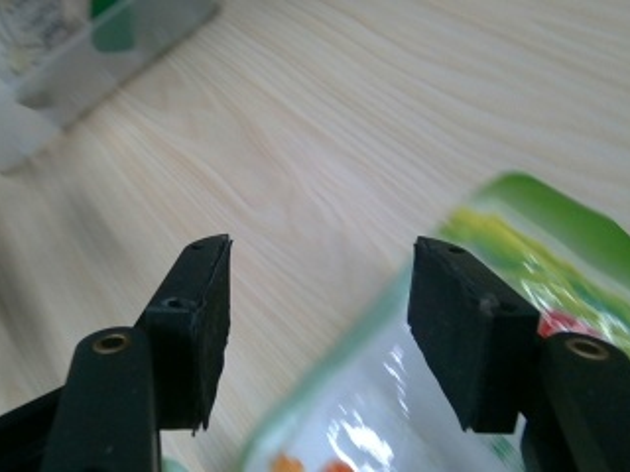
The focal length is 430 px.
Need depth of the point at (347,207) from the camera. Reply in plain English.

Estimated at 8.8 inches.

camera to the box near (58,79) distance pls
Reply in plain English.

10.4 inches or so.

Now find how far the point at (518,252) is from the box near (58,79). Reply in plain English.

Somewhere around 11.2 inches.

Find the depth of the point at (193,225). Reply in plain English.

Roughly 9.4 inches.

Compare the depth of the point at (148,52) and the point at (382,207). Which is farther? Reply in plain English.

The more distant is the point at (148,52).

